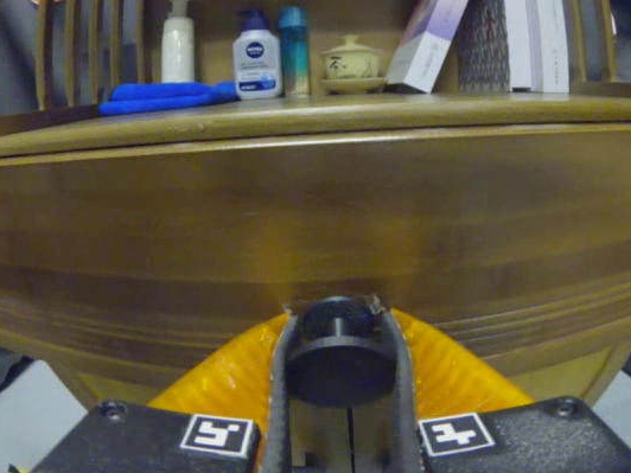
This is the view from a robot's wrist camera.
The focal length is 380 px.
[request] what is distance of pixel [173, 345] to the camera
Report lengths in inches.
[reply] 7.3 inches.
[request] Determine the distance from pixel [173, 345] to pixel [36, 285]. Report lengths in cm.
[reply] 9.4 centimeters.
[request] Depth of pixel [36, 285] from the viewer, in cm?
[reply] 17.9 centimeters.
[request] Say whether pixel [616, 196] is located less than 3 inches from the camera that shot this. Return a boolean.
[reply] False
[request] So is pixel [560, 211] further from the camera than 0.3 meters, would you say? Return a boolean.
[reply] False
